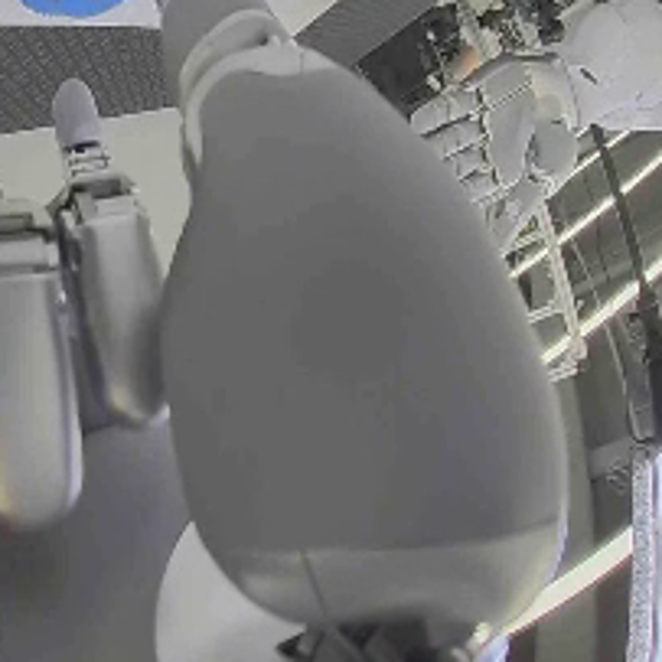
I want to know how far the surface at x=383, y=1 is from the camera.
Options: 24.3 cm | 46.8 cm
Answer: 46.8 cm
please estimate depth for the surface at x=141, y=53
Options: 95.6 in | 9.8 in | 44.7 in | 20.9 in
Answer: 9.8 in
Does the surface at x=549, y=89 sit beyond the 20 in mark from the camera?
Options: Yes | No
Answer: No
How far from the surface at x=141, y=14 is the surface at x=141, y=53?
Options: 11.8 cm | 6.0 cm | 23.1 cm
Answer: 6.0 cm
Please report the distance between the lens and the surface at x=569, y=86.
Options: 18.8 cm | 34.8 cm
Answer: 34.8 cm
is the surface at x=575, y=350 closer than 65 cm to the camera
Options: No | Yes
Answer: No
